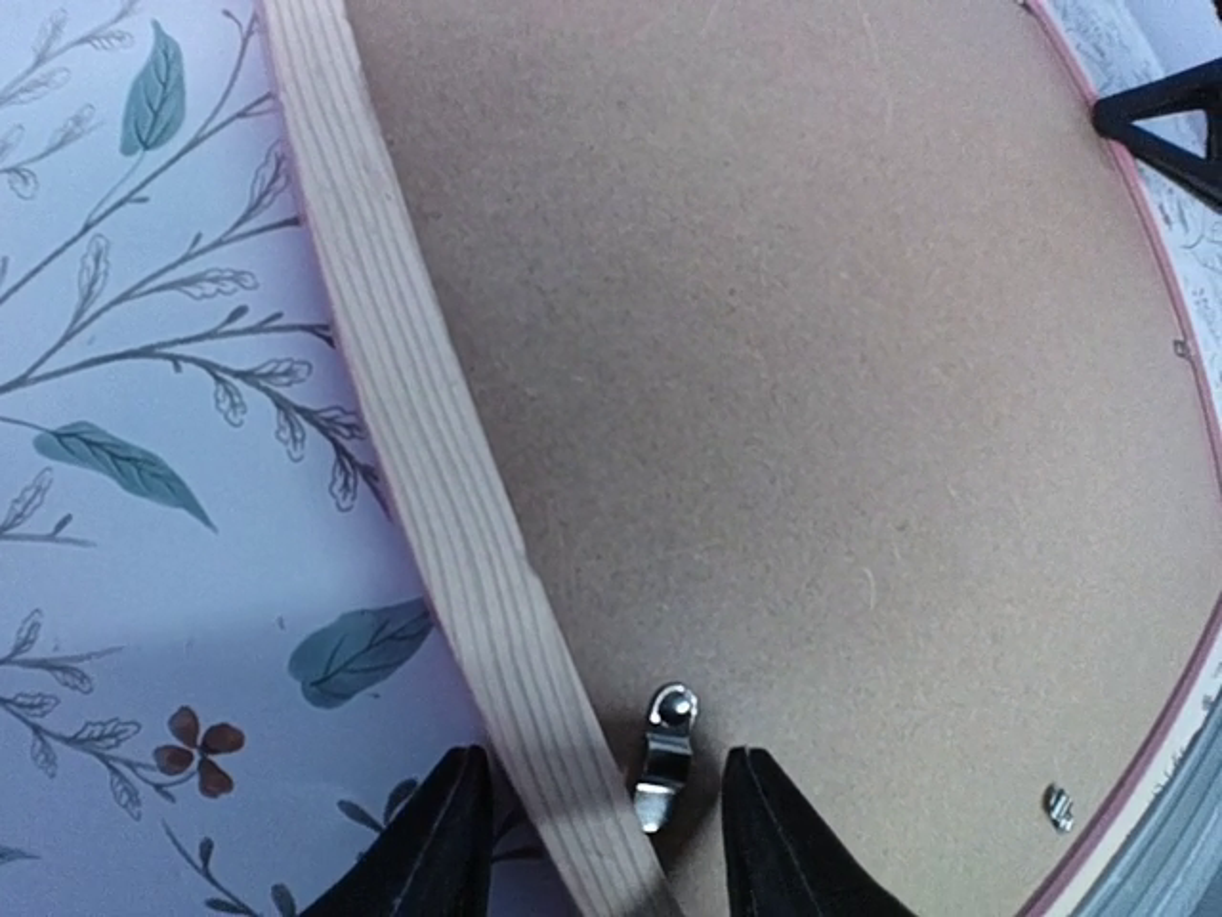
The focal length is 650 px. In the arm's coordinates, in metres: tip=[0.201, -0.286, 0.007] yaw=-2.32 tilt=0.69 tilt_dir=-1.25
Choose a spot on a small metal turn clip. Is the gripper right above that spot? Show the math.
Small metal turn clip: at (673, 707)
Spot straight below the gripper: (607, 779)
Offset right in the picture ≈ 0.012 m
Offset up in the picture ≈ 0.010 m
Picture right, in the arm's axes = (cos(yaw), sin(yaw)) = (cos(-2.32), sin(-2.32)) = (-0.681, -0.732)
Picture up, in the arm's axes = (-sin(yaw), cos(yaw)) = (0.732, -0.681)
Move = offset right · picture right + offset up · picture up = 0.012 · (-0.681, -0.732) + 0.010 · (0.732, -0.681) = (-0.001, -0.016) m
Target = tip + move = (0.201, -0.286) + (-0.001, -0.016) = (0.200, -0.302) m
Distance to move = √((-0.001)² + (-0.016)²) = 0.016 m
Lined up (within 0.02 m)? 0.016 < 0.02, so yes
